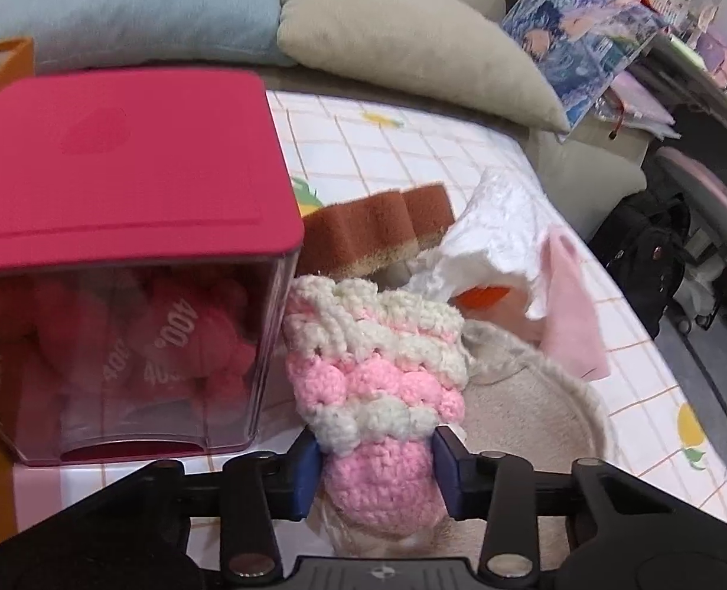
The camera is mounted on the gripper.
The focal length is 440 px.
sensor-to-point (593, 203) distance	31.1 inches
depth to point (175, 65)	17.4 inches
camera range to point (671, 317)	46.8 inches
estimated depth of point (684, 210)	31.7 inches
